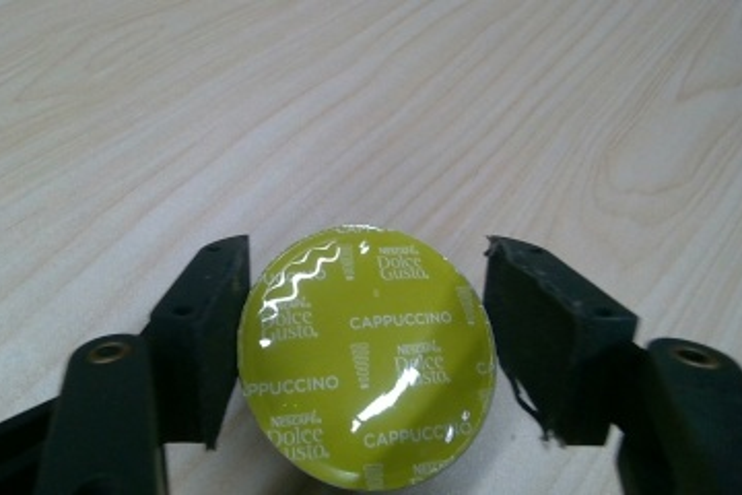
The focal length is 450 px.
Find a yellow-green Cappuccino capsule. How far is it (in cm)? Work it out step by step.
Pixel: (367, 361)
Endpoints: (240, 358), (493, 358)
Size in pixels = 493 - 240 = 253 px
Real size ≈ 4.4 cm
Depth = focal length * real size / size in pixels = 450 * 4.4 / 253 = 7.8 cm
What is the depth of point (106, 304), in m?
0.126
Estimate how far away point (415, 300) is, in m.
0.080
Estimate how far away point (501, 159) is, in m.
0.169
